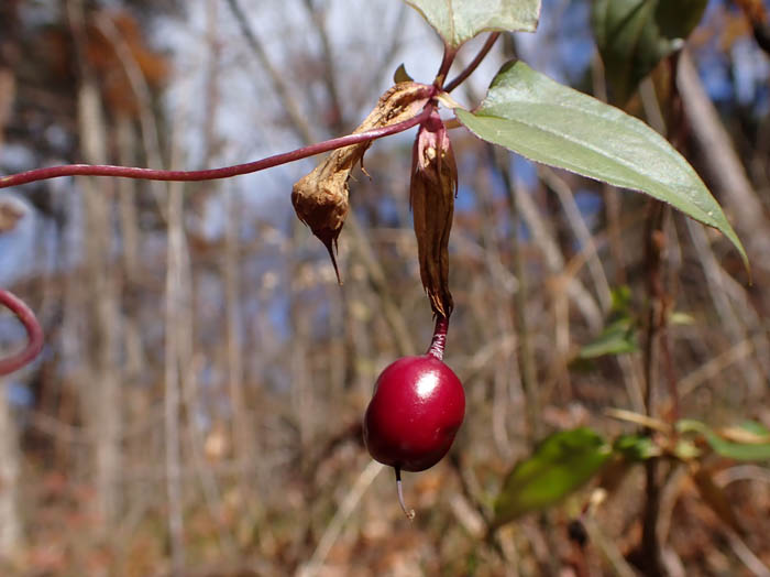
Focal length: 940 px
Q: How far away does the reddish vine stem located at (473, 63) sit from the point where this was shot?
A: The reddish vine stem located at (473, 63) sits about 14.6 centimetres away.
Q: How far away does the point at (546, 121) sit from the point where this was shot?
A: The point at (546, 121) sits about 13.3 centimetres away.
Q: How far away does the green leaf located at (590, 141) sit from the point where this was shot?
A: The green leaf located at (590, 141) sits about 12.9 centimetres away.
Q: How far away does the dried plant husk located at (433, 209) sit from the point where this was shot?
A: The dried plant husk located at (433, 209) sits about 13.4 centimetres away.
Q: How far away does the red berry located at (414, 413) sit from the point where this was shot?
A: The red berry located at (414, 413) sits about 12.5 centimetres away.
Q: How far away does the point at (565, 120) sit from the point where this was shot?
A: The point at (565, 120) sits about 13.2 centimetres away.
